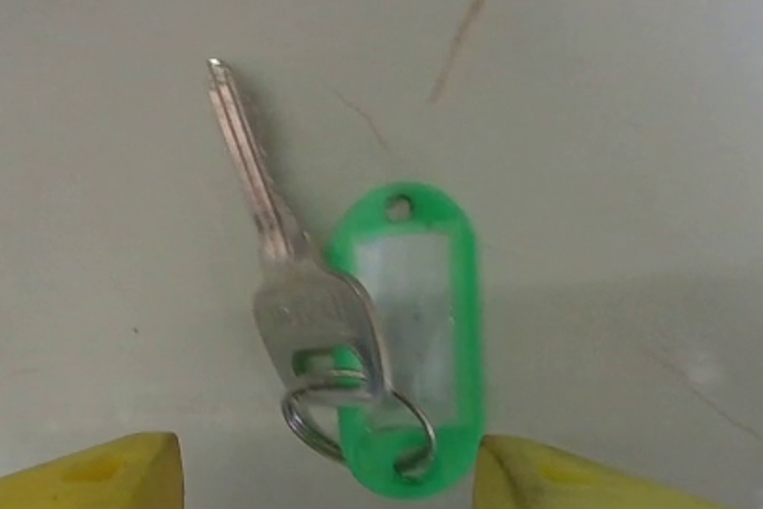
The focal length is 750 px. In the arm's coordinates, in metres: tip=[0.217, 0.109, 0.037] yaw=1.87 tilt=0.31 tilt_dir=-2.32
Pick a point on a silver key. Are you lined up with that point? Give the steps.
Silver key: pixel (312, 308)
Going straight down, the gripper lands at: (347, 407)
Offset right in the picture ≈ -0.006 m
Offset up in the picture ≈ 0.013 m
Picture right, in the arm's axes = (cos(yaw), sin(yaw)) = (cos(1.87), sin(1.87)) = (-0.295, 0.956)
Picture up, in the arm's axes = (-sin(yaw), cos(yaw)) = (-0.956, -0.295)
Move = offset right * picture right + offset up * picture up = -0.006 * (-0.295, 0.956) + 0.013 * (-0.956, -0.295) = (-0.011, -0.010) m
New position = tip + move = (0.217, 0.109) + (-0.011, -0.010) = (0.206, 0.099) m
Distance to move = sqrt((-0.011)^2 + (-0.010)^2) = 0.015 m
Lined up (within 0.02 m)? 0.015 < 0.02, so yes
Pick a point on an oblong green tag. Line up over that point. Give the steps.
Oblong green tag: pixel (405, 240)
Going straight down, the gripper lands at: (347, 407)
Offset right in the picture ≈ 0.007 m
Offset up in the picture ≈ 0.024 m
Picture right, in the arm's axes = (cos(yaw), sin(yaw)) = (cos(1.87), sin(1.87)) = (-0.295, 0.956)
Picture up, in the arm's axes = (-sin(yaw), cos(yaw)) = (-0.956, -0.295)
Move = offset right * picture right + offset up * picture up = 0.007 * (-0.295, 0.956) + 0.024 * (-0.956, -0.295) = (-0.025, 0.000) m
New position = tip + move = (0.217, 0.109) + (-0.025, 0.000) = (0.192, 0.109) m
Distance to move = sqrt((-0.025)^2 + 0.000^2) = 0.025 m
Lined up before the move (within 0.02 m)? 0.025 >= 0.02, so no
